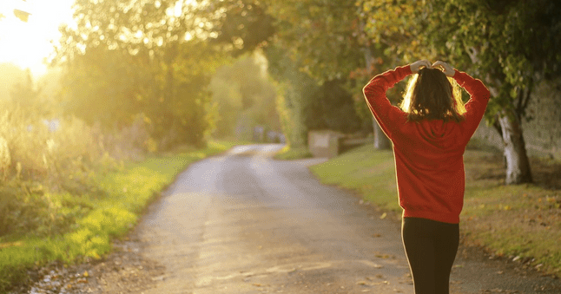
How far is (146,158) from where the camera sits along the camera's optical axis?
1459 inches

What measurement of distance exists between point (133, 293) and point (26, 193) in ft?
18.0

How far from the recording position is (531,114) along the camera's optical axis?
876 inches

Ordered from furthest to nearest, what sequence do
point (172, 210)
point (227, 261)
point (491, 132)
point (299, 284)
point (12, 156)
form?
point (491, 132) > point (172, 210) > point (12, 156) > point (227, 261) > point (299, 284)

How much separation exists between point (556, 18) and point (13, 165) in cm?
1086

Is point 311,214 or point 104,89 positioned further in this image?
point 104,89

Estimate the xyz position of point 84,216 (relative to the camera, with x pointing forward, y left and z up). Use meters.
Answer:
(15.77, 3.78, -1.33)

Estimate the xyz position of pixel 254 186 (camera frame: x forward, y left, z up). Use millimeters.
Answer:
(24872, 809, -1224)

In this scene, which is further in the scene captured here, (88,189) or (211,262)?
(88,189)

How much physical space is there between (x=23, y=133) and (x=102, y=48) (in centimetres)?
2491

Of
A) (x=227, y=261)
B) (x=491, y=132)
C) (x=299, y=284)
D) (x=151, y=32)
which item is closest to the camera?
(x=299, y=284)

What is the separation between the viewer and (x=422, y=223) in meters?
5.22

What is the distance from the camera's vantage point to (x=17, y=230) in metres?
13.1

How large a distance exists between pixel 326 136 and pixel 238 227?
27590 mm

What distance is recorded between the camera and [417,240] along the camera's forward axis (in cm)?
524

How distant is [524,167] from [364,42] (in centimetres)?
735

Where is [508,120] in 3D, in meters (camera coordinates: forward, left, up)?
(16.98, -4.90, 0.58)

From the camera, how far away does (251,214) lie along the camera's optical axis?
56.8ft

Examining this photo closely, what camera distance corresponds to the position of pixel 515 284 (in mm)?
9240

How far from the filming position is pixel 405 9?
15.7 metres

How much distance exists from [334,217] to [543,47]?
5.30 metres

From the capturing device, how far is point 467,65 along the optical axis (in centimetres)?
1603
